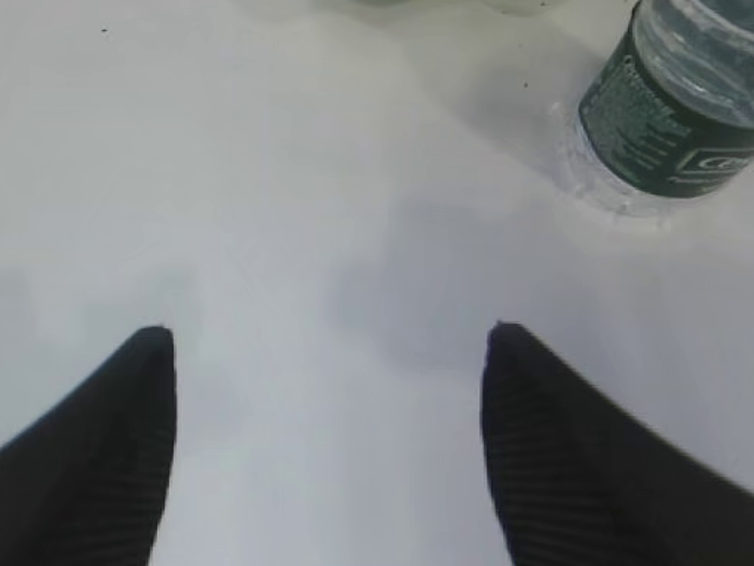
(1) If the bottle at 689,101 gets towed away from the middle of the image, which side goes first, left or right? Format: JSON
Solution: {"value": "right"}
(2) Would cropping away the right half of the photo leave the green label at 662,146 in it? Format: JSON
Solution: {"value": "no"}
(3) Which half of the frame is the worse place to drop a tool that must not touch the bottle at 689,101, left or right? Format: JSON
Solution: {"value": "right"}
